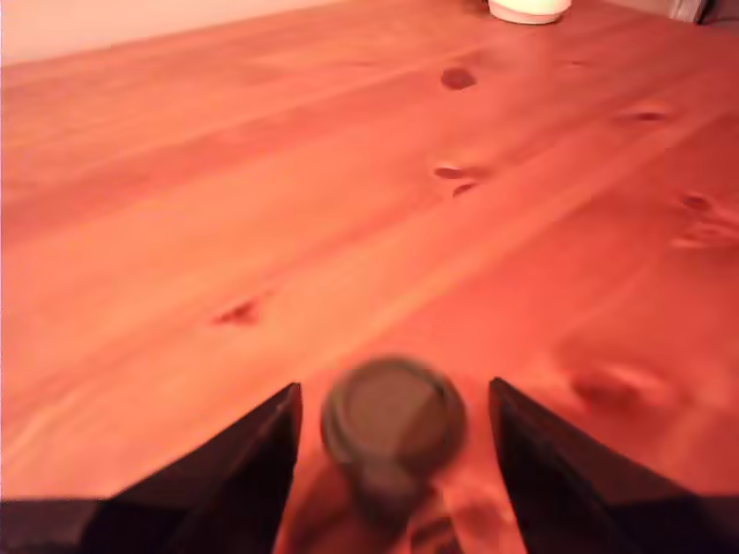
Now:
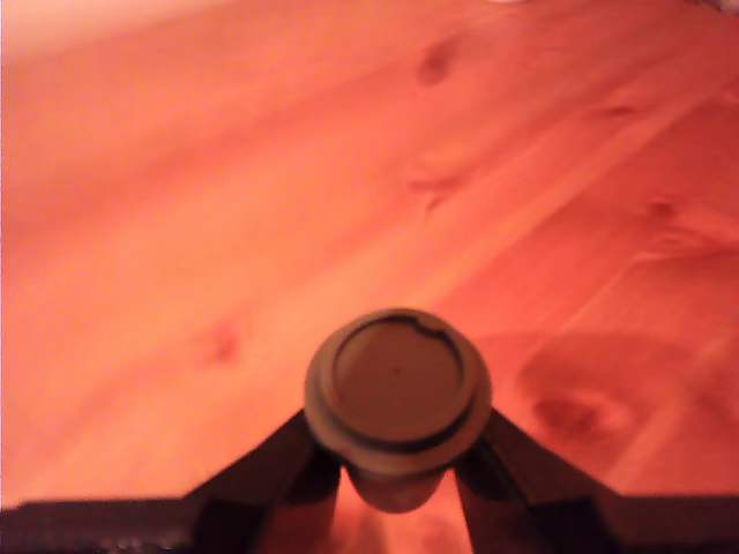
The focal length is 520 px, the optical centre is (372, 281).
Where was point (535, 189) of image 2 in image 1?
[564, 181]
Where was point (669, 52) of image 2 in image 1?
[694, 68]
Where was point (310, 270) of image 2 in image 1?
[333, 246]
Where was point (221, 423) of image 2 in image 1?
[236, 384]
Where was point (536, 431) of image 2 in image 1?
[573, 403]
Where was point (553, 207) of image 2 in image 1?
[584, 197]
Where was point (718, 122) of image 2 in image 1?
out of view
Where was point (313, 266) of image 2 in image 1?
[336, 242]
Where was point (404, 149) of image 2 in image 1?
[430, 143]
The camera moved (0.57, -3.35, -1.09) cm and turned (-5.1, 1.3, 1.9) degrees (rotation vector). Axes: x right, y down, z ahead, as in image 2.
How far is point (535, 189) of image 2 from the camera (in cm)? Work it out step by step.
Same point in image 1: (564, 181)
Lens distortion: small
With the camera's turn undone = (564, 181) rotated by (5.1, -1.3, -1.9) degrees = (551, 127)
Disparity in y = 127 - 189 = -62 px
Pixels from centre = 127 - 281 = -154 px
Depth = (focal length * move down - pixels from centre * move ahead) / disparity = (520 * (-3.35) - (-154) * (-1.09)) / (-62) = (-1742 - 167.86) / (-62) = -1909.86 / (-62) = 30.8 cm
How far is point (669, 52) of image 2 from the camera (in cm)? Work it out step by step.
Same point in image 1: (694, 68)
Lens distortion: small
With the camera's turn undone = (694, 68) rotated by (5.1, -1.3, -1.9) degrees = (683, 4)
Disparity in y = 4 - 52 = -48 px
Pixels from centre = 4 - 281 = -277 px
Depth = (focal length * move down - pixels from centre * move ahead) / disparity = (520 * (-3.35) - (-277) * (-1.09)) / (-48) = (-1742 - 301.93) / (-48) = -2043.93 / (-48) = 42.6 cm
